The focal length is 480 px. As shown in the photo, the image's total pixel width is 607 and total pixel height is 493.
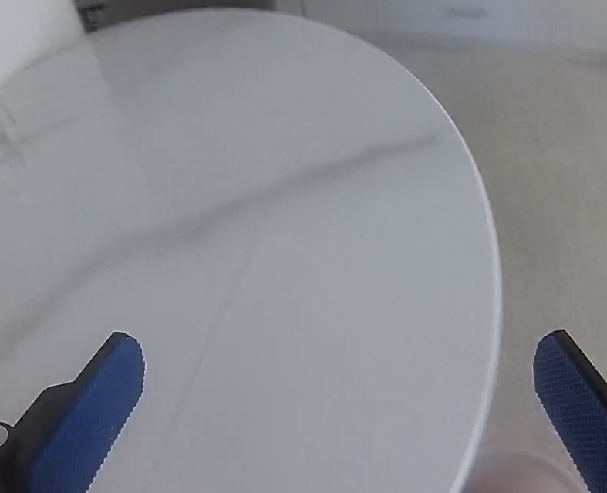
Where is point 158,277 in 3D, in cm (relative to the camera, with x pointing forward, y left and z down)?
(48.1, 15.1, 3.4)

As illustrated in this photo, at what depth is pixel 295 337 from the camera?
412 mm

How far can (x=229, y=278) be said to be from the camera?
0.47m

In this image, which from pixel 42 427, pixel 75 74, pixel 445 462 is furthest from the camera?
pixel 75 74

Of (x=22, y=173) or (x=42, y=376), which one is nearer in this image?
(x=42, y=376)

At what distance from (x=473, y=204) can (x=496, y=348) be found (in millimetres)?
162

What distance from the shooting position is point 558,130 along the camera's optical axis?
1.57 metres

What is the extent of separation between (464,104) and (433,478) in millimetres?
1699

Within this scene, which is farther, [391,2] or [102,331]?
[391,2]

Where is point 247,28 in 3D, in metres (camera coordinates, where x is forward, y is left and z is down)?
(0.817, 0.109, -0.403)

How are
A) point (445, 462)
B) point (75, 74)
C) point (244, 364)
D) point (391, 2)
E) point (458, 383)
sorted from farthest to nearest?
1. point (391, 2)
2. point (75, 74)
3. point (244, 364)
4. point (458, 383)
5. point (445, 462)

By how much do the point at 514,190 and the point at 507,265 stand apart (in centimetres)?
30.1

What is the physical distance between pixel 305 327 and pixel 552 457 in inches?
34.46

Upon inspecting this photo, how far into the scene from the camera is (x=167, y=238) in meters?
0.51

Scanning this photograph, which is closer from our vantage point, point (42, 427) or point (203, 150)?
point (42, 427)

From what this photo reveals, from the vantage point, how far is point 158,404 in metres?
0.39

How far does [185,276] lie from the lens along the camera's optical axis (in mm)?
475

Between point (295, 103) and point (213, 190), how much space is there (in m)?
0.18

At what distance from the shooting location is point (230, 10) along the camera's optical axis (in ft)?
2.92

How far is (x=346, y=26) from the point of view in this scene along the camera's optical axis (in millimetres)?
2158

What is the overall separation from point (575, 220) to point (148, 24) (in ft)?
4.35

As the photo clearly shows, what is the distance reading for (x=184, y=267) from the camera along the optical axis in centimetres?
48.3

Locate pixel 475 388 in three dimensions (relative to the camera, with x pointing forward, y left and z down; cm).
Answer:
(35.2, -13.5, 11.6)
